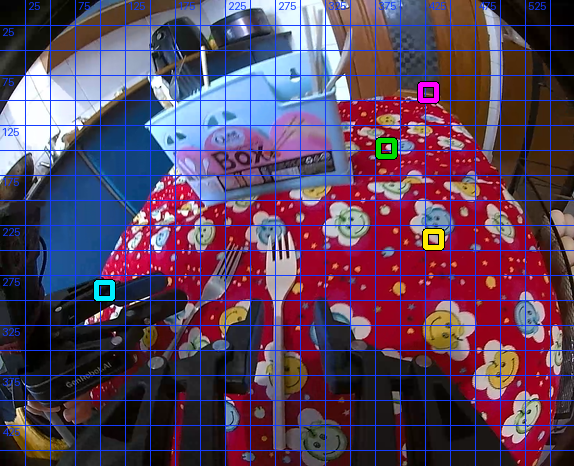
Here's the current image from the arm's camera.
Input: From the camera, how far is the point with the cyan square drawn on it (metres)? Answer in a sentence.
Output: The camera is 0.132 m from the point with the cyan square drawn on it.
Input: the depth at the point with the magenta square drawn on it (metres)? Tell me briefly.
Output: About 0.799 m.
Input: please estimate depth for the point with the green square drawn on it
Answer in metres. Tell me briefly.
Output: Estimated at 0.238 m.
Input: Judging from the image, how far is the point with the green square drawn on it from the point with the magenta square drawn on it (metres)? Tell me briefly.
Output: Best guess: 1.144 m.
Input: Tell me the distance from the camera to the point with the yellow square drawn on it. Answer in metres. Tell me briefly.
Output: Somewhere near 0.142 m.
